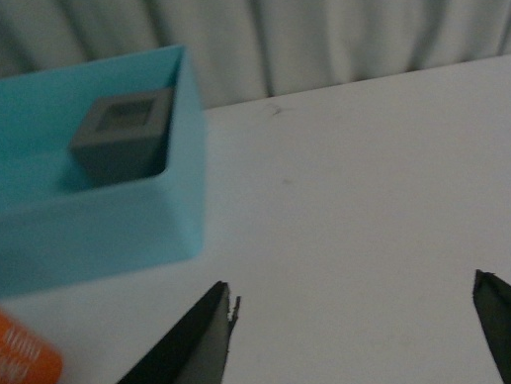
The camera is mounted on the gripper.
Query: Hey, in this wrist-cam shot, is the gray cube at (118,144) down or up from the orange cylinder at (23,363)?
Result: Up.
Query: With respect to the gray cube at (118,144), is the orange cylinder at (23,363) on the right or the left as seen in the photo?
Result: Left.
